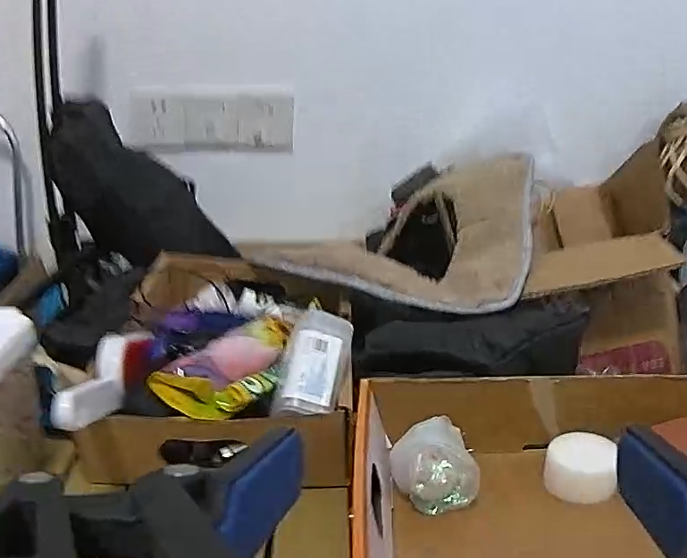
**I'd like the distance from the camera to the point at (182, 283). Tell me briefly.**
Somewhere near 0.725 m.

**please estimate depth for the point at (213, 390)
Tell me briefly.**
Roughly 0.490 m.

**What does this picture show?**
Cardboard boxes, black bags and assorted clutter sit against a white wall, with dark blue gripper jaws in the foreground.

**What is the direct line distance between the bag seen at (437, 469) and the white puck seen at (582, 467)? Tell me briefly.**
Around 0.111 m.

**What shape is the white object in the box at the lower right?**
A short, round cylinder

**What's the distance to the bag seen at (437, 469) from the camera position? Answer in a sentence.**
The bag seen at (437, 469) sits about 0.438 m away.

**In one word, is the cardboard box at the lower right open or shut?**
Open

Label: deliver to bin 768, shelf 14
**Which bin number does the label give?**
The label gives bin 768.

